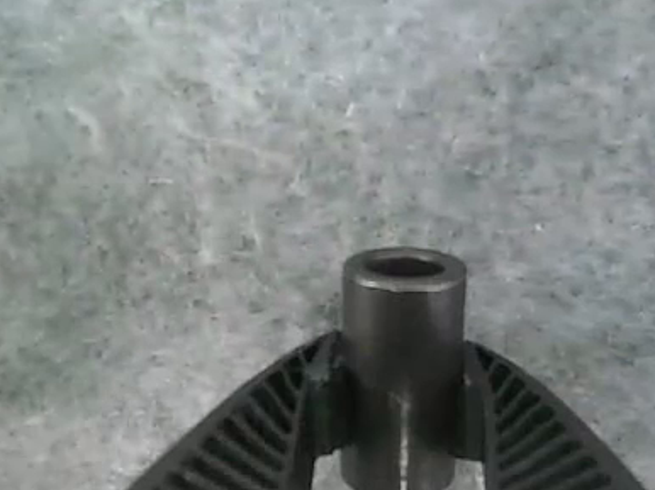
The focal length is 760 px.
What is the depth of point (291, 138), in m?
0.144
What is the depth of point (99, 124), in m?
0.145
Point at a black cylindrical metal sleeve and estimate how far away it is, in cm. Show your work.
Position in the image: (403, 322)
Opposite edges: (352, 374), (461, 375)
Size in the image = sqrt((461 - 352)^2 + (375 - 374)^2) = 109 px
Physical size ≈ 1.7 cm
Depth = focal length * physical size / size in the image = 760 * 1.7 / 109 = 11.9 cm
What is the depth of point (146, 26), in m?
0.146
